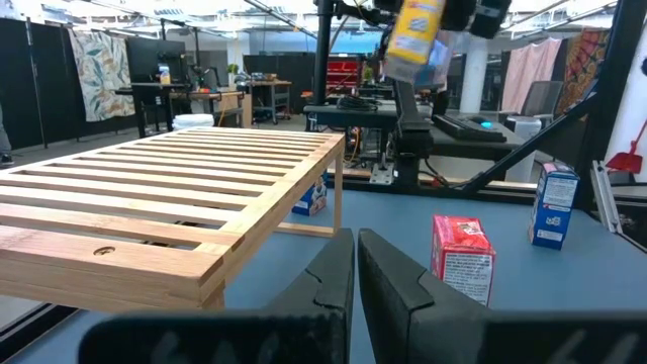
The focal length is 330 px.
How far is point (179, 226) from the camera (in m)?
0.18
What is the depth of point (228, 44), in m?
4.94
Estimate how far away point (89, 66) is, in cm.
499.8
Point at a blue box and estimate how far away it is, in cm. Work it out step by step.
Position in the image: (558, 177)
Edge pixels: (543, 246), (562, 164)
Apparent size = sqrt((562 - 543)^2 + (246 - 164)^2) = 84 px
Actual size: about 13.3 cm
Depth = focal length * actual size / apparent size = 330 * 13.3 / 84 = 52.2 cm
